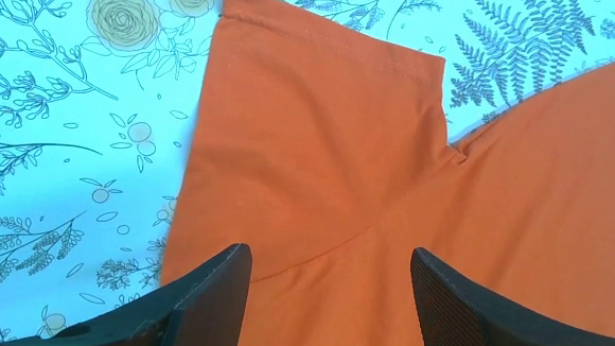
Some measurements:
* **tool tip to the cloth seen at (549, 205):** 25.2 centimeters
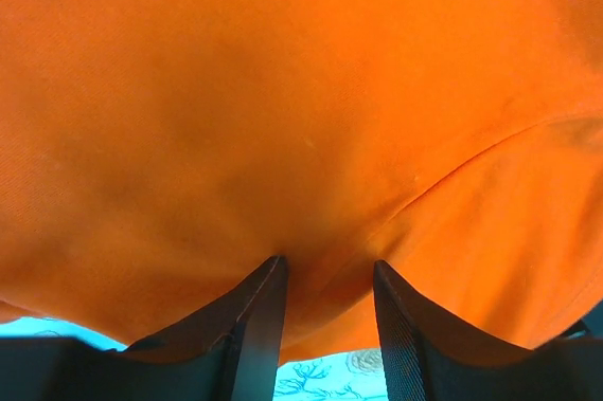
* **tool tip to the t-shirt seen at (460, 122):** 6.6 centimeters
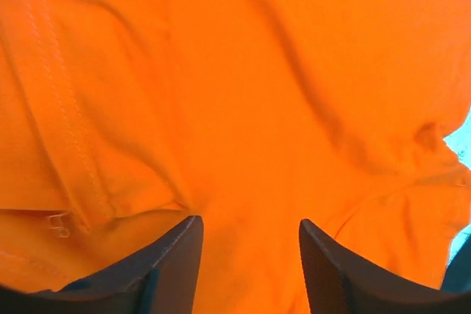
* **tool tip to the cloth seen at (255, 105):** 7.9 centimeters
